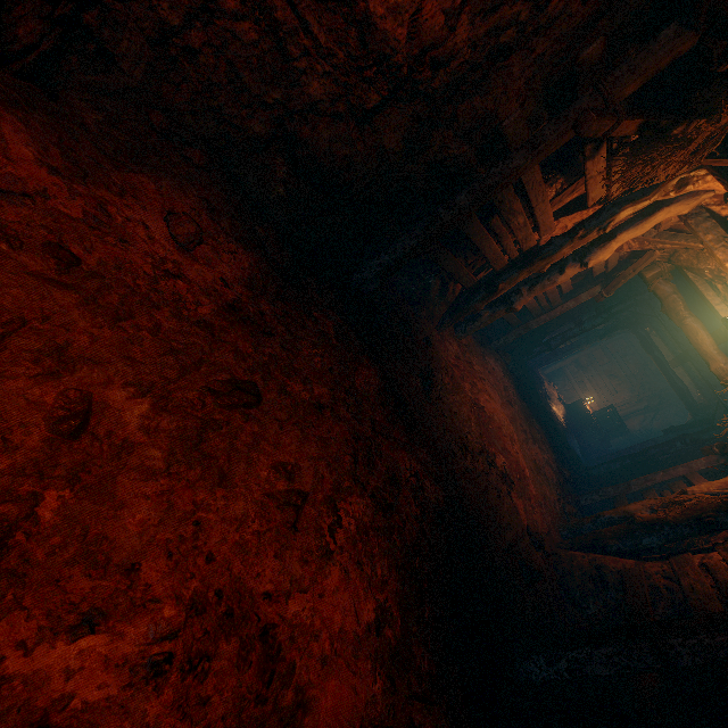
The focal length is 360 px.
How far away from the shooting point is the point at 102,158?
225 centimetres

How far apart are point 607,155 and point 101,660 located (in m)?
6.07

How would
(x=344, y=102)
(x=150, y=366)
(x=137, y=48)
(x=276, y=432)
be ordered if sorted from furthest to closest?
1. (x=344, y=102)
2. (x=137, y=48)
3. (x=276, y=432)
4. (x=150, y=366)

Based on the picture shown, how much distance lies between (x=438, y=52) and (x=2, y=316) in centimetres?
340

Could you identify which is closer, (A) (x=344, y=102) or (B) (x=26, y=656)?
(B) (x=26, y=656)

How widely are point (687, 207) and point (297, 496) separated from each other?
7.45 m

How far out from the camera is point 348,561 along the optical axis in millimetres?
2031

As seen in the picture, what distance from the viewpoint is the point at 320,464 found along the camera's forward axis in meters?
2.26

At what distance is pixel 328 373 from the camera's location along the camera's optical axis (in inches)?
112

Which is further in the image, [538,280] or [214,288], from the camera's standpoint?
[538,280]

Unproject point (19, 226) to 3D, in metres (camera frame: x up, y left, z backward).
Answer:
(0.62, 1.56, -1.65)

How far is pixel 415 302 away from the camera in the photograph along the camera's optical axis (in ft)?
19.7

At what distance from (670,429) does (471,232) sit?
40.3 ft

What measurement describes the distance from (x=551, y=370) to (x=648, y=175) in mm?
17075

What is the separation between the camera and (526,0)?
283 centimetres

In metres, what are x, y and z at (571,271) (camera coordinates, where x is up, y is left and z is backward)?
(1.68, -3.75, -6.58)

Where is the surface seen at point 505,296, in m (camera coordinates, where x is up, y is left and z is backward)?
(1.33, -2.78, -7.14)

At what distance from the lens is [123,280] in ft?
6.46

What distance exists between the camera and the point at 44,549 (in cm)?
123

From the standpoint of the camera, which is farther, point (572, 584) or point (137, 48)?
point (572, 584)

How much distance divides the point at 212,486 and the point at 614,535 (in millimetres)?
5538

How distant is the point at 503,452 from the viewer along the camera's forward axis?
5648mm

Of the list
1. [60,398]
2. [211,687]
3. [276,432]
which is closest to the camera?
[211,687]
